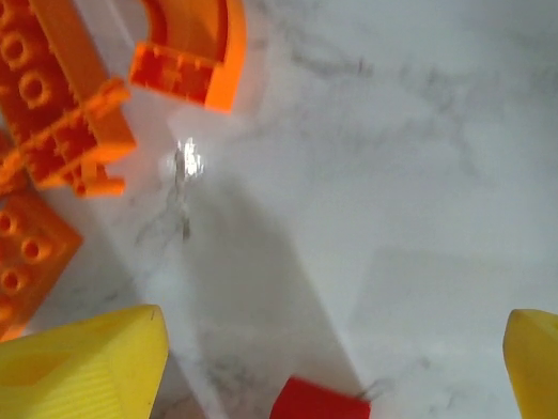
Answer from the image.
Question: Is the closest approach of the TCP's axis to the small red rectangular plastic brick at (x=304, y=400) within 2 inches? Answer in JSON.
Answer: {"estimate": false}

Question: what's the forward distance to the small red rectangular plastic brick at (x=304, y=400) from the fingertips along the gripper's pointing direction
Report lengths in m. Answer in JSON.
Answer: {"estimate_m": 0.032}

